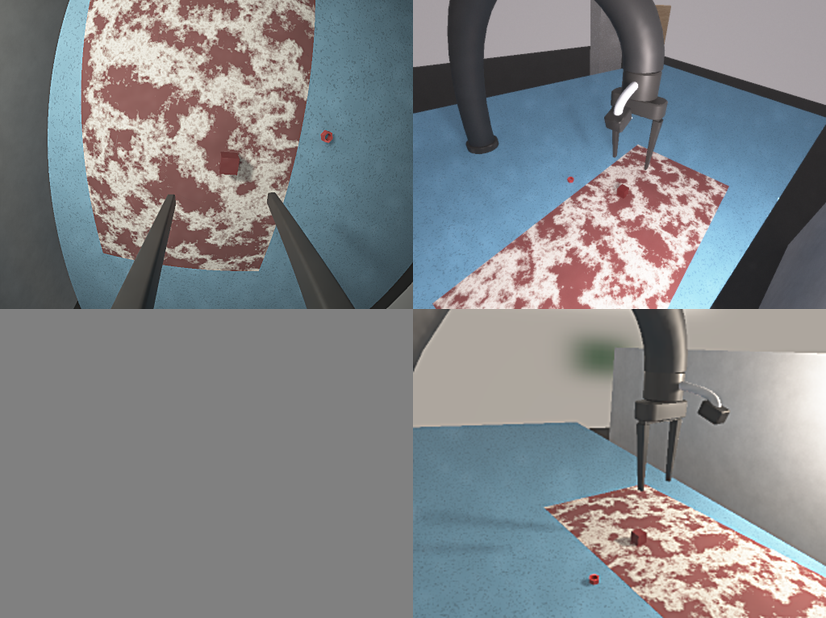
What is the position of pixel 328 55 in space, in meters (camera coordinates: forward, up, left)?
(0.234, 0.139, -0.172)

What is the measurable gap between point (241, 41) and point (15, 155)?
58.7 centimetres

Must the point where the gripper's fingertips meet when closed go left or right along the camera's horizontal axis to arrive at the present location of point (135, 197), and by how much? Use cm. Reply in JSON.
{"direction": "left", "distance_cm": 12.4}

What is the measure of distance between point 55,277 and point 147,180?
2.694 ft

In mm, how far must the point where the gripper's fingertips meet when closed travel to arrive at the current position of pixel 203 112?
137

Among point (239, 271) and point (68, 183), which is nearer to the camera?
point (68, 183)

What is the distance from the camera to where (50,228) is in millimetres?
601

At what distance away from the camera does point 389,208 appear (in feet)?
1.048

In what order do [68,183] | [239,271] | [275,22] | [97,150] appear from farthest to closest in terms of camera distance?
[239,271] > [68,183] > [97,150] > [275,22]

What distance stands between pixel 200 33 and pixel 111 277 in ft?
1.698

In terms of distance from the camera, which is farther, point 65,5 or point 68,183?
point 65,5

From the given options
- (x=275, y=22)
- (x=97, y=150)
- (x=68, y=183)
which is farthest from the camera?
(x=68, y=183)

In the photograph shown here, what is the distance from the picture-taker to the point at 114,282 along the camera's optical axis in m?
0.396

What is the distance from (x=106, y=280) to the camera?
1.301ft

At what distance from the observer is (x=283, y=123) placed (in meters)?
0.268

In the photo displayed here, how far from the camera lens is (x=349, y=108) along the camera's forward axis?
257 millimetres

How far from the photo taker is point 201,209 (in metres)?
0.315

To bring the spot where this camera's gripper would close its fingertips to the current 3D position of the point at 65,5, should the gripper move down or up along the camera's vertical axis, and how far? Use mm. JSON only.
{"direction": "up", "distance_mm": 455}

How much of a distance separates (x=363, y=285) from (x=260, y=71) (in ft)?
2.229

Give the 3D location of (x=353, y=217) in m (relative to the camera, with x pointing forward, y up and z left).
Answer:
(0.323, -0.123, -0.289)

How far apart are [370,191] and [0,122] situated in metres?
0.804

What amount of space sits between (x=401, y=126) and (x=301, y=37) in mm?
259

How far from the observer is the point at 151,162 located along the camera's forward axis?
290mm

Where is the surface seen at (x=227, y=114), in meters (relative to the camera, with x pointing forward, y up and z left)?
(0.266, 0.052, -0.027)

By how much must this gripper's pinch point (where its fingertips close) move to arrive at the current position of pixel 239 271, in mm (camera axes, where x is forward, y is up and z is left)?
(203, -199, -54)

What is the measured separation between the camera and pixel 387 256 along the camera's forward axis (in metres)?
0.377
